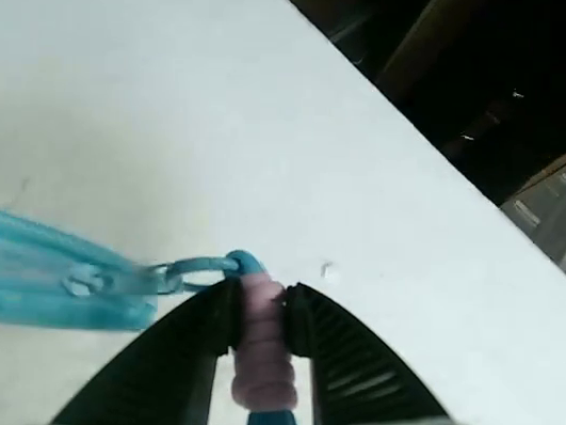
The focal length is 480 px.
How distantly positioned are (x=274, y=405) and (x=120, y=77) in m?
0.361

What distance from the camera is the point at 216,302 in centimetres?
12.5

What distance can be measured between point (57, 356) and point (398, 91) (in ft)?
3.891

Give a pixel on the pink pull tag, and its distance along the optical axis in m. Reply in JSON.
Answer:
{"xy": [261, 359], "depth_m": 0.129}

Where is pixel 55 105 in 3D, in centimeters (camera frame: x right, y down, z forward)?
(-18.1, -8.5, 39.0)

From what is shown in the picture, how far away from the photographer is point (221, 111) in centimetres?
43.3

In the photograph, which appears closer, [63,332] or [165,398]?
[165,398]

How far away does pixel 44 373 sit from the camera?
30.7cm

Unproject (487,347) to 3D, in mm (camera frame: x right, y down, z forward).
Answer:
(174, 115, 406)

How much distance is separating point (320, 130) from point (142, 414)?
15.41 inches

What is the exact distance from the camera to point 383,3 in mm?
1565

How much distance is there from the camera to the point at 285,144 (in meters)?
0.437

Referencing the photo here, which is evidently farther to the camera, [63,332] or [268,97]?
[268,97]

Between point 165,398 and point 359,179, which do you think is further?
point 359,179

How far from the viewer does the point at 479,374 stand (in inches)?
15.46

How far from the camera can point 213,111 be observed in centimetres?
43.1

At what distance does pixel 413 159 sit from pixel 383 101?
6.9cm

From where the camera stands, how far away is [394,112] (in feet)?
1.616
